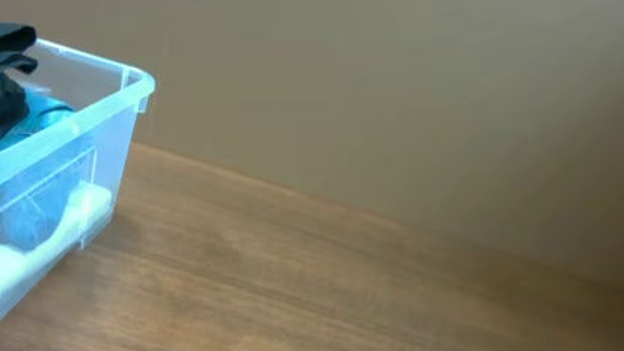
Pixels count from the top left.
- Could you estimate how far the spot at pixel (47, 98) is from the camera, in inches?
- ~16.1 inches
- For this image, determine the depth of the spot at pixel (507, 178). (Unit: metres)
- ~0.613 metres
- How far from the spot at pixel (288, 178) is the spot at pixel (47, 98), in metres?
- ~0.303 metres
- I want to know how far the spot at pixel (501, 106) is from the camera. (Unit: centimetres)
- ~57.9 centimetres
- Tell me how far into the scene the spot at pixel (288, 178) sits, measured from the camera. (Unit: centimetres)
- ~63.9 centimetres
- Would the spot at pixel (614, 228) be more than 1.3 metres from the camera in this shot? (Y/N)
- N
